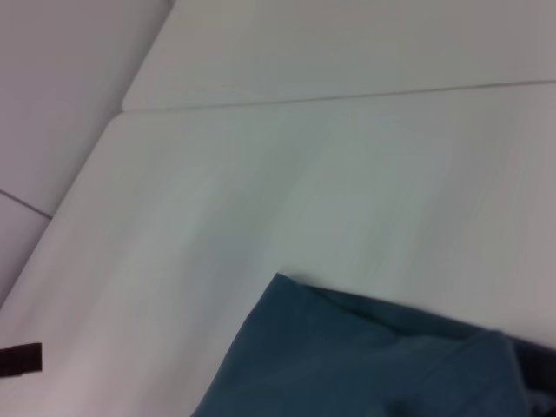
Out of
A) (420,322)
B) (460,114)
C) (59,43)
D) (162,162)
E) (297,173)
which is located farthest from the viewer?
(59,43)

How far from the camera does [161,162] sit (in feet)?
2.066

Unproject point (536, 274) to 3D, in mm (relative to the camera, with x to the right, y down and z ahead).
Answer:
(142, 36, 299)

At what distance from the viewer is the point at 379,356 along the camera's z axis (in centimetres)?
33.0

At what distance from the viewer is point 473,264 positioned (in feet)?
1.065

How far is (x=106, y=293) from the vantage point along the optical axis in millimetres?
571

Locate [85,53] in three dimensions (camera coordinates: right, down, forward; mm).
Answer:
(-281, -224, 756)

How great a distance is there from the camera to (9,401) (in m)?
0.591

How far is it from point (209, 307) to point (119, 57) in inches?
19.43

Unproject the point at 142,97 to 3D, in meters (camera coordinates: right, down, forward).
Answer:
(-0.198, -0.160, 0.747)

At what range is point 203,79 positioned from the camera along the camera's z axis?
66.0 cm

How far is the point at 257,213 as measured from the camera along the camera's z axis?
18.63 inches

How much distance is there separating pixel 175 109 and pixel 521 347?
0.511 meters

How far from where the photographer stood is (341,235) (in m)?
0.400

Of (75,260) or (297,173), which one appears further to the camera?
(75,260)

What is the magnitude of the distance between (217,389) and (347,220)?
15.9 centimetres

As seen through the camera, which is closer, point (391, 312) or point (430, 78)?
point (391, 312)

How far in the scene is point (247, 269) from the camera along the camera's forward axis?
0.447m

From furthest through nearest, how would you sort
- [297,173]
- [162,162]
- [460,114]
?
1. [162,162]
2. [297,173]
3. [460,114]

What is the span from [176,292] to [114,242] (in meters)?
0.155

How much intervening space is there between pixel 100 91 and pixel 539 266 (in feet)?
2.183

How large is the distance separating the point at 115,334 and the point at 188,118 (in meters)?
0.266

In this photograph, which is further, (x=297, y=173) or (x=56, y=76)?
(x=56, y=76)
